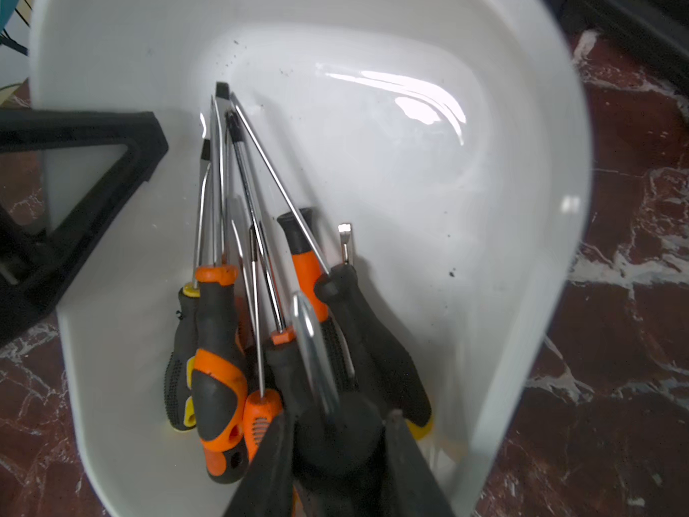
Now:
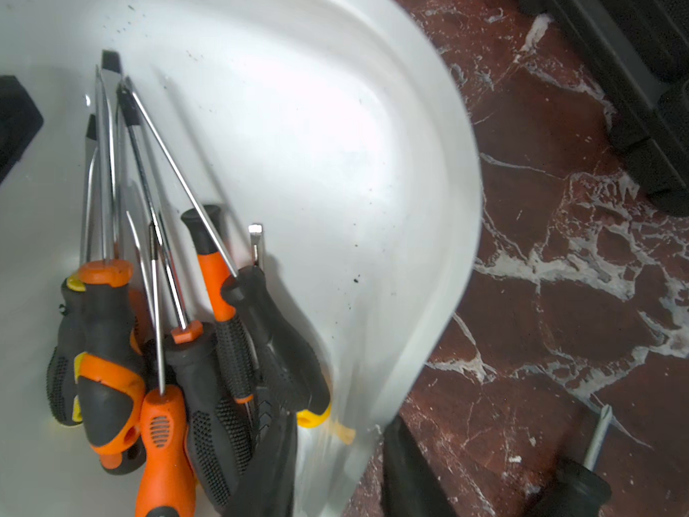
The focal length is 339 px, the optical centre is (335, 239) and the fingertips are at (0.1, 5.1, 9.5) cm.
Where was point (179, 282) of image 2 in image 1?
[277, 286]
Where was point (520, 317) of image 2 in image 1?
[614, 327]
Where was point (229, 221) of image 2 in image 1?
[321, 225]
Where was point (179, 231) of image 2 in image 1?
[277, 237]
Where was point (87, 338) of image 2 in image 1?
[199, 333]
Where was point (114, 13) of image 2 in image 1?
[223, 50]
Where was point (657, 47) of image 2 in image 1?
out of view
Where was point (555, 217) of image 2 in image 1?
[639, 216]
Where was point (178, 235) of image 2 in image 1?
[276, 241]
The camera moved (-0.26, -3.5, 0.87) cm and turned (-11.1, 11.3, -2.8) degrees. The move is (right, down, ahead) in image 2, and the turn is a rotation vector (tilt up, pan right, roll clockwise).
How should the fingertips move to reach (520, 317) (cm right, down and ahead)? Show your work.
Match in image 1: (614, 327)
Lens distortion: small
Corrected for the turn = (614, 327) rotated by (11.1, -11.3, 2.8) degrees = (508, 263)
Disparity in y = 263 - 317 = -54 px
Pixels from centre = 263 - 239 = 24 px
Depth = (focal length * move down - pixels from centre * move ahead) / disparity = (339 * (-3.5) - 24 * 0.87) / (-54) = (-1186.5 - 20.88) / (-54) = -1207.38 / (-54) = 22.4 cm
Right of the camera: about 12.3 cm
Down from the camera: about 4.8 cm
Offset = (right, down, depth) - fingertips = (12.3, 4.8, 22.4) - (0.1, 5.1, 9.5) = (12.2, -0.3, 12.9) cm
Would the fingertips close on that exact spot? no
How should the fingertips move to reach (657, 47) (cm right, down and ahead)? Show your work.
Match in image 1: out of view, so can't triangulate
Depth: about 20.1 cm
Right of the camera: about 19.2 cm
Down from the camera: about -10.6 cm
Offset = (right, down, depth) - fingertips = (19.2, -10.6, 20.1) - (0.1, 5.1, 9.5) = (19.1, -15.7, 10.6) cm
Would the fingertips close on that exact spot? no
